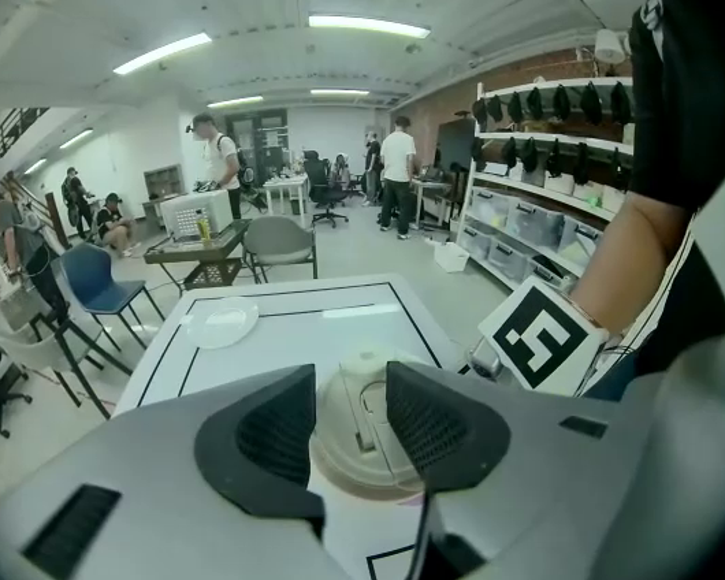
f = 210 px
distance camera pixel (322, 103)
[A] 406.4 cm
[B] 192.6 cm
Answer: [A]
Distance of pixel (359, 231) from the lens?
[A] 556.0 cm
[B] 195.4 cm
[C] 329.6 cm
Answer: [C]
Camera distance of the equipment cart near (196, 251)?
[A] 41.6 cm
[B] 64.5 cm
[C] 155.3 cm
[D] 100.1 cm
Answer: [D]
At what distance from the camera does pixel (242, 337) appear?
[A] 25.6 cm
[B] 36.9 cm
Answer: [B]
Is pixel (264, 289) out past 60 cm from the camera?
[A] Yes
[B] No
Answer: [B]
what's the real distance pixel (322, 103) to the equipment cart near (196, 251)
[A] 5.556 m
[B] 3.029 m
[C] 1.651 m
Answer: [A]
